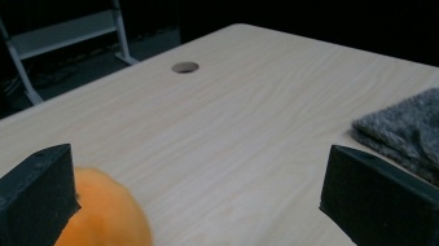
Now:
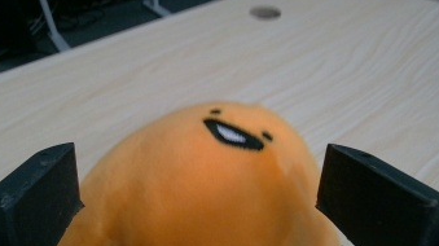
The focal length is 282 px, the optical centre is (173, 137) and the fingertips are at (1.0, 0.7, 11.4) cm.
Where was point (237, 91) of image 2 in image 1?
[146, 142]
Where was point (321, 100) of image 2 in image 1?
[215, 144]
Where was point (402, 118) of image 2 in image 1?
[279, 154]
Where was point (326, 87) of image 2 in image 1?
[222, 132]
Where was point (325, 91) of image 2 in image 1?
[220, 135]
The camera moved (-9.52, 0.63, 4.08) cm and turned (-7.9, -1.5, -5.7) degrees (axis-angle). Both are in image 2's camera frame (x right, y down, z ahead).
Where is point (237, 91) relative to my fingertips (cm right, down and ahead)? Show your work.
Same point in image 1: (146, 142)
Lens distortion: small
Corrected for the turn = (146, 142) rotated by (7.9, 1.5, 5.7) degrees = (155, 101)
Disparity in x = 155 - 237 = -82 px
Pixels from centre = 155 - 173 = -18 px
Depth = (focal length * move right - pixels from centre * move ahead) / disparity = (282 * (-9.52) - (-18) * 4.08) / (-82) = (-2684.64 - (-73.44)) / (-82) = -2611.2 / (-82) = 31.8 cm
Right of the camera = (x - centre x) * depth / focal length = (237 - 173) * 31.8 / 282 = 7.2 cm
Down from the camera = (y - centre y) * depth / focal length = (91 - 137) * 31.8 / 282 = -5.2 cm
From the fingertips = (right, down, depth) - fingertips = (7.2, -5.2, 31.8) - (1.0, 0.7, 11.4) = (6.2, -5.9, 20.4) cm
Between the fingers? no
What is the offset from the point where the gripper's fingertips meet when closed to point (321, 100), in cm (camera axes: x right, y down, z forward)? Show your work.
Same point in image 1: (215, 144)
Lens distortion: small
Corrected for the turn = (215, 144) rotated by (7.9, 1.5, 5.7) degrees = (224, 110)
Disparity in x = 224 - 321 = -97 px
Pixels from centre = 224 - 173 = 51 px
Depth = (focal length * move right - pixels from centre * move ahead) / disparity = (282 * (-9.52) - 51 * 4.08) / (-97) = (-2684.64 - 208.08) / (-97) = -2892.72 / (-97) = 29.8 cm
Right of the camera ~ 15.8 cm
Down from the camera ~ -4.0 cm
From the fingertips = (right, down, depth) - fingertips = (15.8, -4.0, 29.8) - (1.0, 0.7, 11.4) = (14.8, -4.7, 18.4) cm
Between the fingers? no
